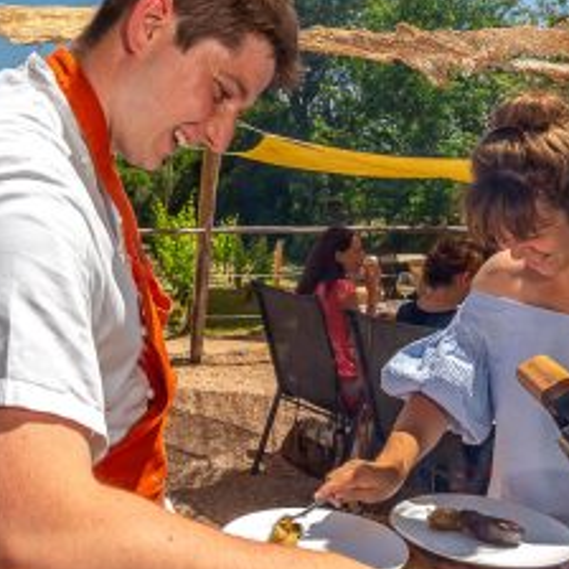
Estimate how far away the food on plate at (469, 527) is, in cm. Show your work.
Opposite edges: (428, 513), (522, 538)
Actual span ≈ 19.3 cm
Apparent span = √((522 − 428)² + (538 − 513)²) = 97 px
Focal length ≈ 830 px
Distance = focal length × actual span ÷ apparent span = 830 × 19.3 ÷ 97 = 165.1 cm
